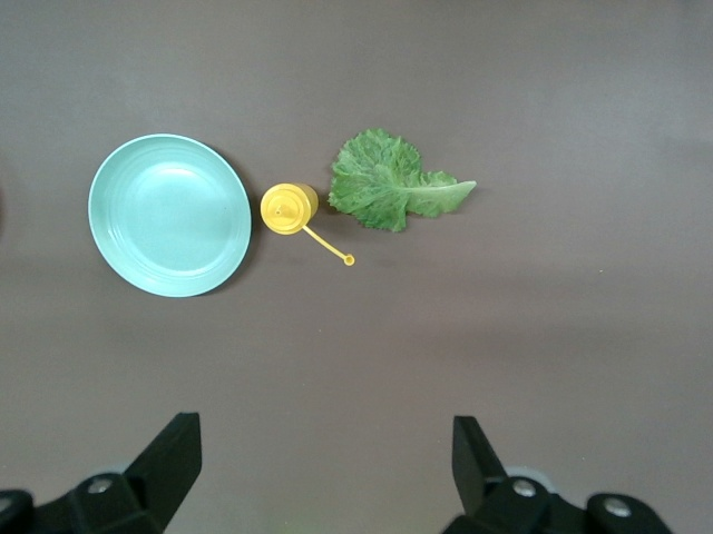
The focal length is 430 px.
(1) What's the left-right and up-down distance between where the gripper is pointing and the green lettuce leaf?
Solution: 1.6 inches right and 4.8 inches up
(2) how far in front of the tool tip is the green lettuce leaf, along the approach
Solution: ~14.8 inches
